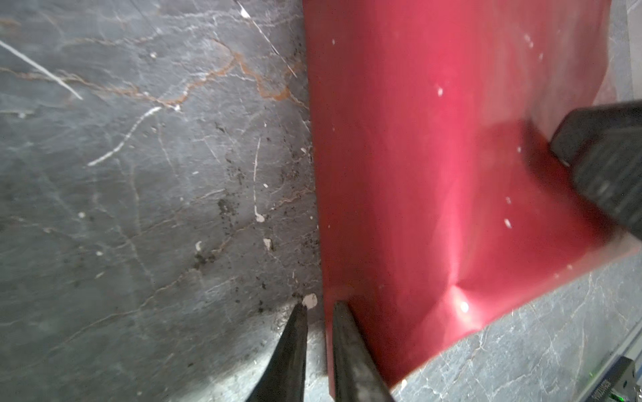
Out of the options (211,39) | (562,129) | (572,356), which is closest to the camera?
(562,129)

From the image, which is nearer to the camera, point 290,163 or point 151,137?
point 151,137

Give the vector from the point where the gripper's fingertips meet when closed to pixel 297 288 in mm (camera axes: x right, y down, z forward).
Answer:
(-12, -3, 24)

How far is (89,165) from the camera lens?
0.280ft

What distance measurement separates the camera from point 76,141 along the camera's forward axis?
8.4 cm

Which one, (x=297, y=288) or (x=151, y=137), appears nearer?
(x=151, y=137)

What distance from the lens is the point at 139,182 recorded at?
9.2 centimetres

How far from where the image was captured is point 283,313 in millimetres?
114

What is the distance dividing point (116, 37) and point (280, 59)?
68mm

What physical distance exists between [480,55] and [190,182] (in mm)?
113

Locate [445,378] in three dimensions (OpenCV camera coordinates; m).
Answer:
(0.090, 0.127, 0.163)

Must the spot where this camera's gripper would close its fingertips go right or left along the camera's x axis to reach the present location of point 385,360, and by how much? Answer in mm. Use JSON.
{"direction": "right", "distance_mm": 19}

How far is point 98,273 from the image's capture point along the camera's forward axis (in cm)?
8.5

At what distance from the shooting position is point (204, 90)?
10.3 cm

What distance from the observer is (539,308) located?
223mm

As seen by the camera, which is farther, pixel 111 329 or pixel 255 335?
pixel 255 335

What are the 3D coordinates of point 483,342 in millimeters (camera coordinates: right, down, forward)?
(132, 115, 183)

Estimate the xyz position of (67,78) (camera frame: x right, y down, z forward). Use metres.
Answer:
(-0.095, -0.039, 0.084)

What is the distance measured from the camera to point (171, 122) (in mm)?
97

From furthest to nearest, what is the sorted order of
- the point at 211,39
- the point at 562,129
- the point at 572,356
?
the point at 572,356, the point at 211,39, the point at 562,129

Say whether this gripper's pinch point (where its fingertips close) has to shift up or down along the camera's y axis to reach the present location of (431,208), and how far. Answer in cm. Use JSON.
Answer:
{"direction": "up", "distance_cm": 4.7}

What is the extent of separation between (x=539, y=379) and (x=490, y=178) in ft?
0.947

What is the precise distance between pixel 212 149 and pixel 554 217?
0.131 meters

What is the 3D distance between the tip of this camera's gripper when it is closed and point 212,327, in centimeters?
4.9

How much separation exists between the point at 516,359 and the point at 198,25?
1.090ft

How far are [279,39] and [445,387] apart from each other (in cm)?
24.0

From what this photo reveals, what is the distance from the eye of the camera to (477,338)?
0.589 ft
